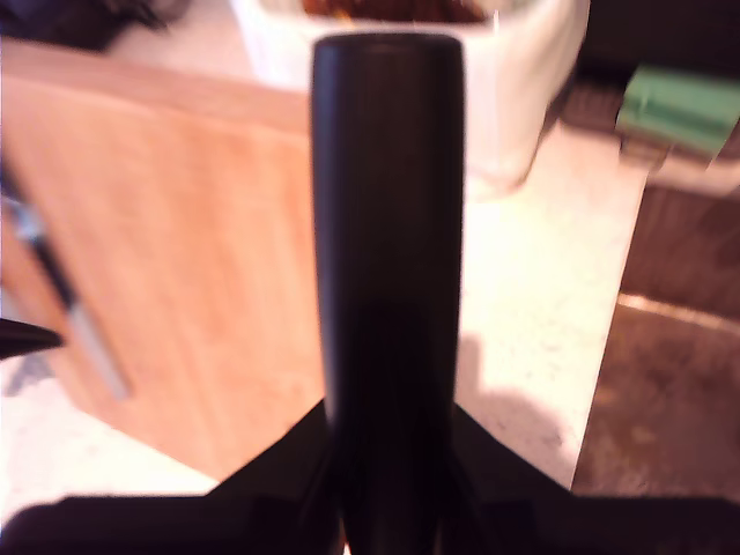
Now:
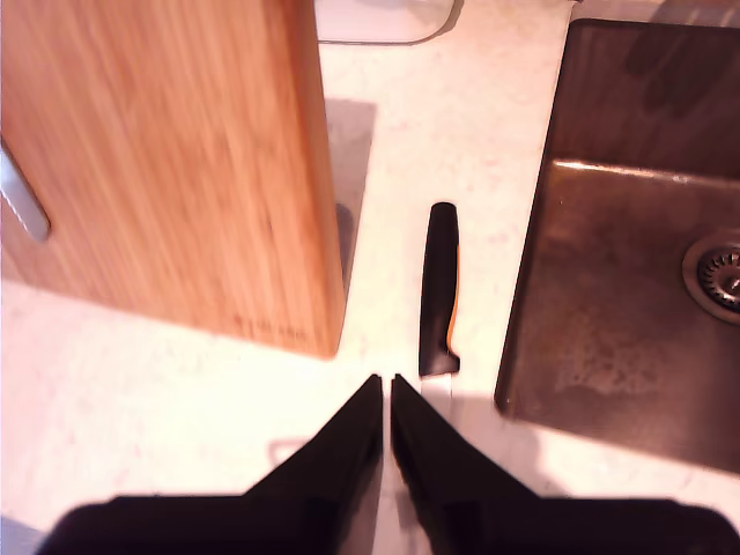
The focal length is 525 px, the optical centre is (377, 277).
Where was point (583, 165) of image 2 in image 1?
[646, 306]
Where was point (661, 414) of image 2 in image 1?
out of view
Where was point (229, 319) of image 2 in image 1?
hidden
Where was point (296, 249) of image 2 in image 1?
hidden
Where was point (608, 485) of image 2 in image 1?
out of view
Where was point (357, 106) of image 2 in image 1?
hidden
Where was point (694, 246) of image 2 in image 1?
out of view
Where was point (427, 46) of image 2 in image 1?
[495, 206]
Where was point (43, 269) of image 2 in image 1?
[119, 416]
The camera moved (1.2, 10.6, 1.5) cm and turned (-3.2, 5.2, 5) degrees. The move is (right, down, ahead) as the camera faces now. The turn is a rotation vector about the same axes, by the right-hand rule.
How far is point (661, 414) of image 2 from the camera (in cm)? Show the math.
Match in image 1: out of view, so can't triangulate
Depth ≈ 49.9 cm
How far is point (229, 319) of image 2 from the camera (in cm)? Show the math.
Match in image 1: hidden, so can't triangulate
Depth ≈ 33.6 cm
